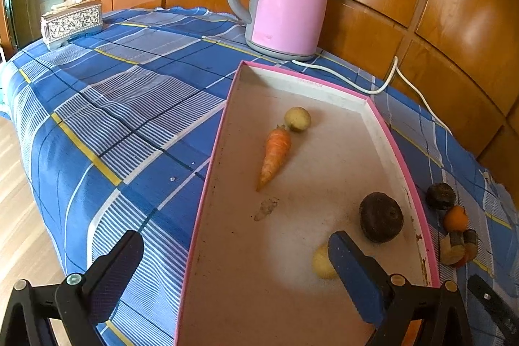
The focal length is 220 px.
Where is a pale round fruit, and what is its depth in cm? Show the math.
Location: (297, 119)
Edge pixels: (297, 106), (297, 132)
Size in pixels = 132 - 106 = 26 px
True size ~ 2.6 cm
Depth = focal length * true size / size in pixels = 220 * 2.6 / 26 = 22.0 cm
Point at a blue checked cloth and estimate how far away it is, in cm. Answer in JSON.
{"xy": [122, 117], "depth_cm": 20.7}
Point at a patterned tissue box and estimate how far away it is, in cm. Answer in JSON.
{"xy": [71, 23], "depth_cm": 35.1}
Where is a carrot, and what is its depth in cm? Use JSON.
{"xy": [275, 157], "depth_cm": 17.7}
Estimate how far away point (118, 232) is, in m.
0.14
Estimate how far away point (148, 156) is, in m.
0.18
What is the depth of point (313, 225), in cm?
15.6
